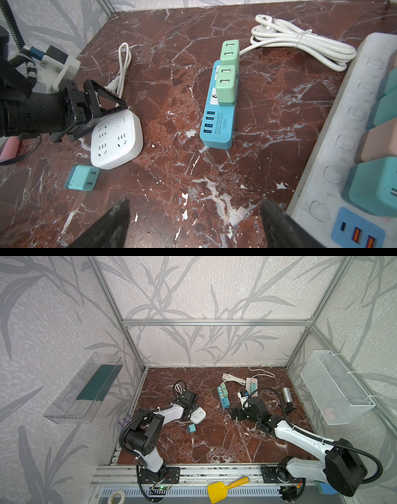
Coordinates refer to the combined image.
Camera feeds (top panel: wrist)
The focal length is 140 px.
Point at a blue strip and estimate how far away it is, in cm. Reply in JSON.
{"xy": [219, 120], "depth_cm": 22.5}
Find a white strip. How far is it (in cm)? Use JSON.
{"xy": [335, 150], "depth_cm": 16.8}
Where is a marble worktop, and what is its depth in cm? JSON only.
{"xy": [257, 108], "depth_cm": 24.9}
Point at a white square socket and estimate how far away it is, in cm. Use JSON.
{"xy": [117, 139], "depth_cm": 26.7}
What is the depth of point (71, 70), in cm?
25.3
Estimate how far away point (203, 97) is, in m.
0.289
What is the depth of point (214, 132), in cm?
21.9
